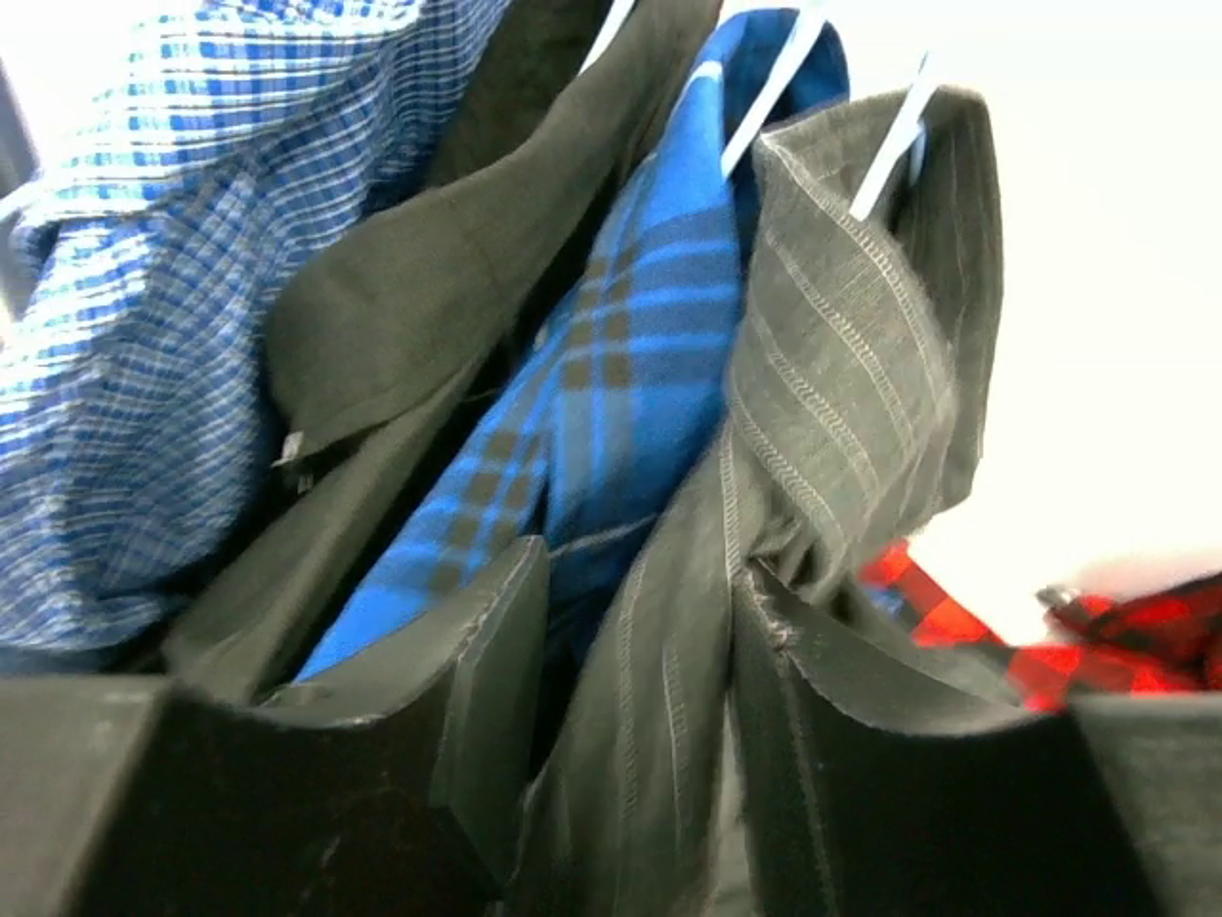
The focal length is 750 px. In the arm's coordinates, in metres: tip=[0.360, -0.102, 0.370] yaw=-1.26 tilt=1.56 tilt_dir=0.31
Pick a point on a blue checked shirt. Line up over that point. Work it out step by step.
Blue checked shirt: at (596, 430)
Going straight down, the gripper lands at: (625, 555)
Gap right in the picture ≈ -0.009 m
Gap up in the picture ≈ 0.025 m
Picture right, in the arm's axes = (cos(yaw), sin(yaw)) = (cos(-1.26), sin(-1.26)) = (0.306, -0.952)
Picture up, in the arm's axes = (-sin(yaw), cos(yaw)) = (0.952, 0.306)
Move = gap right × picture right + gap up × picture up = -0.009 × (0.306, -0.952) + 0.025 × (0.952, 0.306) = (0.021, 0.016) m
New position = tip + move = (0.360, -0.102) + (0.021, 0.016) = (0.381, -0.086) m
Distance to move = √(0.021² + 0.016²) = 0.026 m
Lined up to begin with (within 0.02 m)? 0.026 ≥ 0.02, so no
